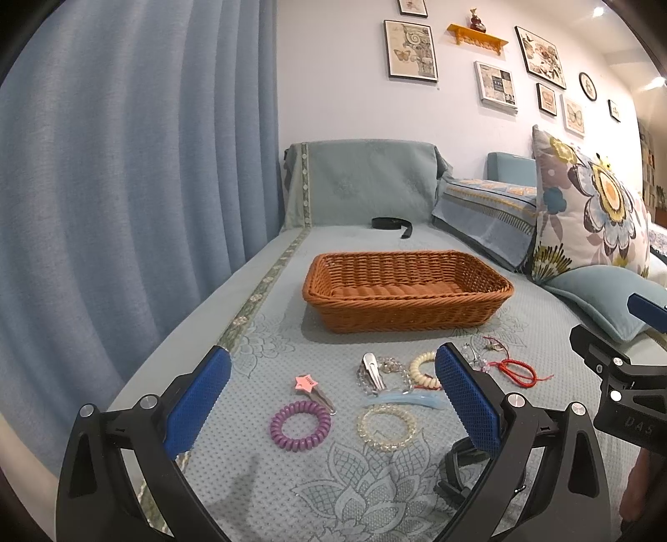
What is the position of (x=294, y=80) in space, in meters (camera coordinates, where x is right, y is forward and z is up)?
(-0.222, 1.165, 1.137)

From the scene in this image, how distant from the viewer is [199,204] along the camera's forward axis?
60.3 centimetres

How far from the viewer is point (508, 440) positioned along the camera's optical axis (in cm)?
4.6

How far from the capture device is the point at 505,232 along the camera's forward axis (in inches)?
24.34

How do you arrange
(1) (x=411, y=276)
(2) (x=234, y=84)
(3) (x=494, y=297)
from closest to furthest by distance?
1. (3) (x=494, y=297)
2. (1) (x=411, y=276)
3. (2) (x=234, y=84)

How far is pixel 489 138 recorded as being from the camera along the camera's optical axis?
1.218 m

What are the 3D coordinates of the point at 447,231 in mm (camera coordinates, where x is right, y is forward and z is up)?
(513, 1060, 199)

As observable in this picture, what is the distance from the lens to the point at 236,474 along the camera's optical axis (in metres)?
0.149

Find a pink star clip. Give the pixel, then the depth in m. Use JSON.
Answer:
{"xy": [307, 382], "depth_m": 0.241}

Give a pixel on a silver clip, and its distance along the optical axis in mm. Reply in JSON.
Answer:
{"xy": [372, 370], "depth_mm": 253}

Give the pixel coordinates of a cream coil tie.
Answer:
(421, 369)

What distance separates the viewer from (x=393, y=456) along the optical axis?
0.166m

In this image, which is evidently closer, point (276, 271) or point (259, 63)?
point (276, 271)

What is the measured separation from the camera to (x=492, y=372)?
23.6 cm

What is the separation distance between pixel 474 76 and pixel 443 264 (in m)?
1.553

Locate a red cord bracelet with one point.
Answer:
(515, 371)

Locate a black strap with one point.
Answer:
(392,224)

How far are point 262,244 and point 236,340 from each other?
71.0cm

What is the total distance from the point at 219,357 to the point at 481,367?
273 mm

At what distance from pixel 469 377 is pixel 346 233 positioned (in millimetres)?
956

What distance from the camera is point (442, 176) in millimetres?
1180

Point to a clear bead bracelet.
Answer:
(387, 427)

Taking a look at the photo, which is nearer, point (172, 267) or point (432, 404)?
point (432, 404)
